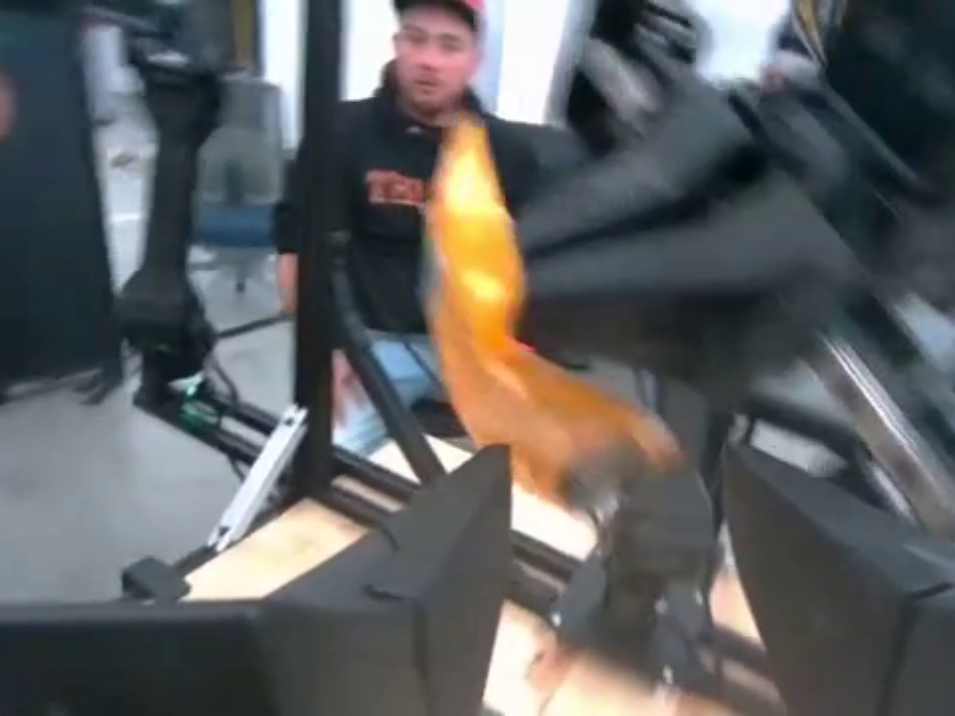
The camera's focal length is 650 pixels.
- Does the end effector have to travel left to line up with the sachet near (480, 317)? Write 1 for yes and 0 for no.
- 1
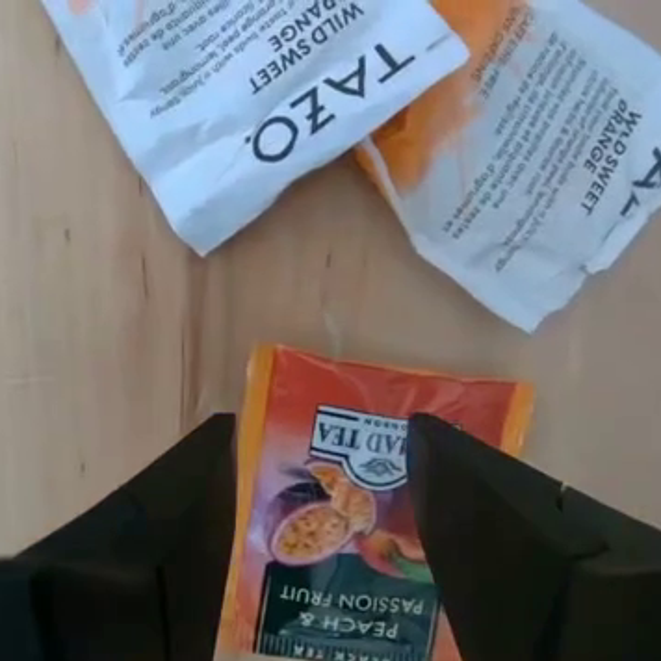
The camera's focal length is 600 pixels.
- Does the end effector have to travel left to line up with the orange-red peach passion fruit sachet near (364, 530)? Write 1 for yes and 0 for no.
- 0
